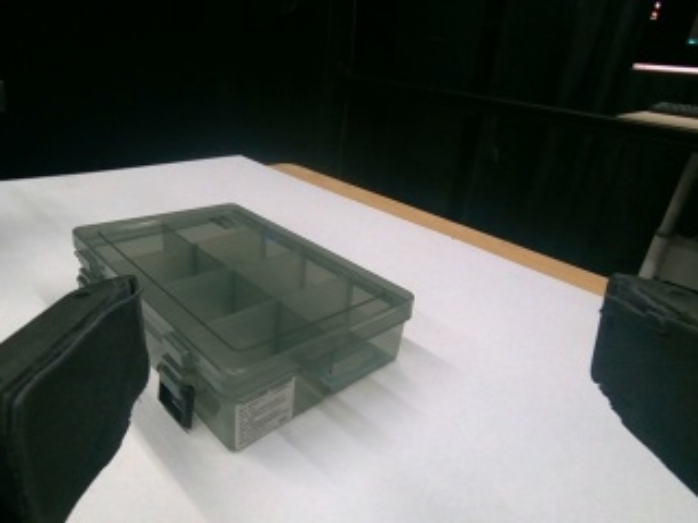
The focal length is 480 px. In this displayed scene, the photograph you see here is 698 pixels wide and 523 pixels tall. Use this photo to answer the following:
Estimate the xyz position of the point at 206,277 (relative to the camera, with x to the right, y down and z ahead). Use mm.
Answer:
(-89, 10, 290)

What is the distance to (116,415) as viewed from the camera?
0.244 feet

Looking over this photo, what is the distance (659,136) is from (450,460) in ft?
3.542

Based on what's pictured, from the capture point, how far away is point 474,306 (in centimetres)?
38.4

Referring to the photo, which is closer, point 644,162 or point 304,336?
point 304,336

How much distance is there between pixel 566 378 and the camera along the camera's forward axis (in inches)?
12.27

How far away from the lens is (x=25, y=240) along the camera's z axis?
399mm

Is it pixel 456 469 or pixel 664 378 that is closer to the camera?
pixel 664 378

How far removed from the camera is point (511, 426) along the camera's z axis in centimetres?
26.6

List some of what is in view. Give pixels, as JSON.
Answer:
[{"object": "box", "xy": [236, 299]}]

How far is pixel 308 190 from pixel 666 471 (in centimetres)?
47.6

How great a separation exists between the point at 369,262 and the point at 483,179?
4.594 feet

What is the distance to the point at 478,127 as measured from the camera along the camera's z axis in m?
1.576

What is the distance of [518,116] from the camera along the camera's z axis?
1.208 metres

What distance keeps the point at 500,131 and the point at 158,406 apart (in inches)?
70.19

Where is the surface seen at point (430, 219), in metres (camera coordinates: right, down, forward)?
(0.106, -0.056, 0.627)

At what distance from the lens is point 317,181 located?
733 mm

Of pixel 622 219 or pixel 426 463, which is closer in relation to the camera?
pixel 426 463
